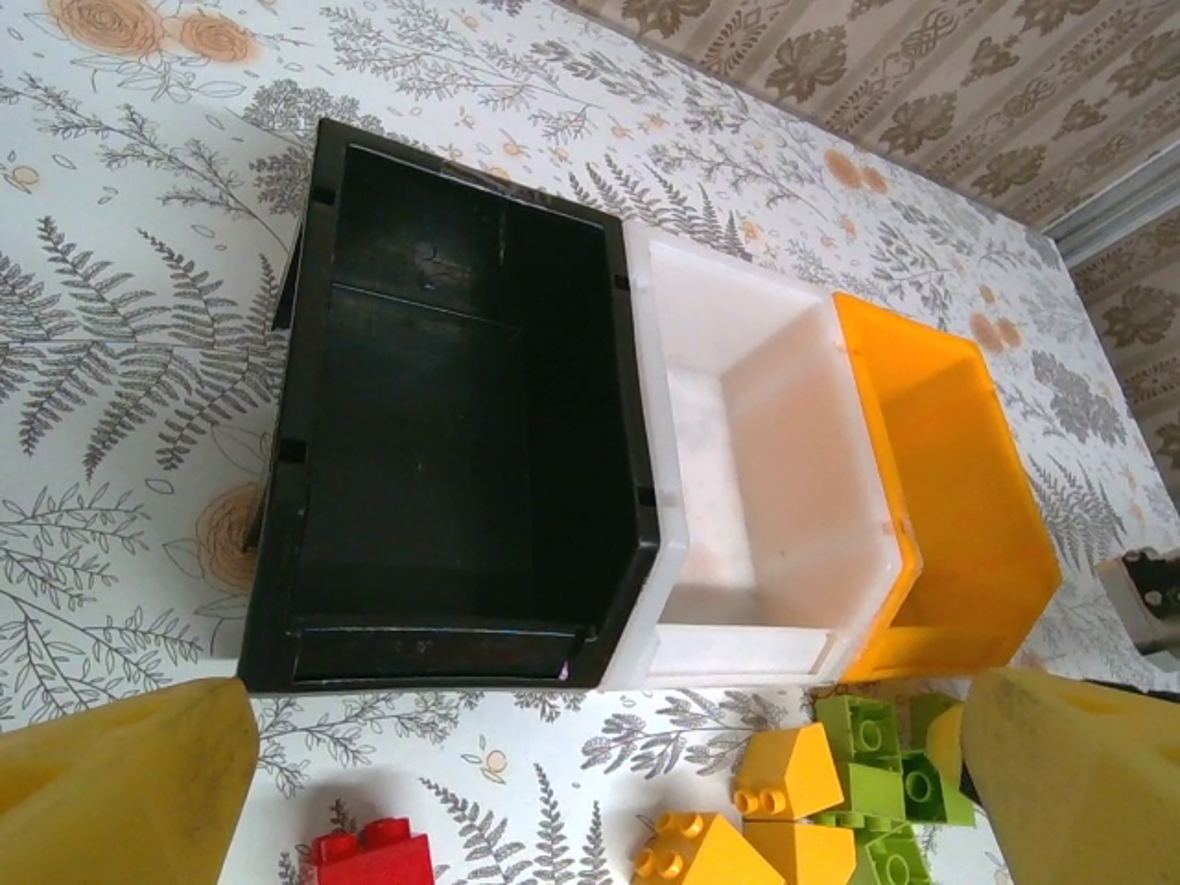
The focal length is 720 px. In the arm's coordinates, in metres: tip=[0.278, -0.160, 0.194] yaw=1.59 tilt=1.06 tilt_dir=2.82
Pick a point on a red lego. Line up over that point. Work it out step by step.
Red lego: pixel (378, 856)
Going straight down, the gripper lands at: (323, 791)
Gap right in the picture ≈ 0.012 m
Gap up in the picture ≈ -0.018 m
Picture right, in the arm's axes = (cos(yaw), sin(yaw)) = (cos(1.59), sin(1.59)) = (-0.019, 1.000)
Picture up, in the arm's axes = (-sin(yaw), cos(yaw)) = (-1.000, -0.019)
Move = gap right × picture right + gap up × picture up = 0.012 × (-0.019, 1.000) + (-0.018) × (-1.000, -0.019) = (0.018, 0.012) m
Goal = tip + move = (0.278, -0.160) + (0.018, 0.012) = (0.296, -0.148) m
Length of the move = √(0.018² + 0.012²) = 0.022 m
Already lined up (within 0.02 m)? 0.022 ≥ 0.02, so no
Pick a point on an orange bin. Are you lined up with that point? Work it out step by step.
Orange bin: pixel (981, 576)
Going straight down, the gripper lands at: (323, 791)
Gap right in the picture ≈ 0.313 m
Gap up in the picture ≈ 0.109 m
Picture right, in the arm's axes = (cos(yaw), sin(yaw)) = (cos(1.59), sin(1.59)) = (-0.019, 1.000)
Picture up, in the arm's axes = (-sin(yaw), cos(yaw)) = (-1.000, -0.019)
Move = gap right × picture right + gap up × picture up = 0.313 × (-0.019, 1.000) + 0.109 × (-1.000, -0.019) = (-0.115, 0.311) m
Goal = tip + move = (0.278, -0.160) + (-0.115, 0.311) = (0.163, 0.151) m
Length of the move = √((-0.115)² + 0.311²) = 0.332 m
Lined up (within 0.02 m)? 0.332 ≥ 0.02, so no
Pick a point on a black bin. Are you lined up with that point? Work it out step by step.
Black bin: pixel (461, 530)
Going straight down, the gripper lands at: (323, 791)
Gap right in the picture ≈ 0.036 m
Gap up in the picture ≈ 0.095 m
Picture right, in the arm's axes = (cos(yaw), sin(yaw)) = (cos(1.59), sin(1.59)) = (-0.019, 1.000)
Picture up, in the arm's axes = (-sin(yaw), cos(yaw)) = (-1.000, -0.019)
Move = gap right × picture right + gap up × picture up = 0.036 × (-0.019, 1.000) + 0.095 × (-1.000, -0.019) = (-0.096, 0.034) m
Goal = tip + move = (0.278, -0.160) + (-0.096, 0.034) = (0.182, -0.126) m
Length of the move = √((-0.096)² + 0.034²) = 0.102 m
Lined up (within 0.02 m)? 0.102 ≥ 0.02, so no
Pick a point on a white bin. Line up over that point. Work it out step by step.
White bin: pixel (777, 570)
Going straight down, the gripper lands at: (323, 791)
Gap right in the picture ≈ 0.189 m
Gap up in the picture ≈ 0.099 m
Picture right, in the arm's axes = (cos(yaw), sin(yaw)) = (cos(1.59), sin(1.59)) = (-0.019, 1.000)
Picture up, in the arm's axes = (-sin(yaw), cos(yaw)) = (-1.000, -0.019)
Move = gap right × picture right + gap up × picture up = 0.189 × (-0.019, 1.000) + 0.099 × (-1.000, -0.019) = (-0.103, 0.187) m
Goal = tip + move = (0.278, -0.160) + (-0.103, 0.187) = (0.175, 0.027) m
Length of the move = √((-0.103)² + 0.187²) = 0.213 m
Already lined up (within 0.02 m)? 0.213 ≥ 0.02, so no
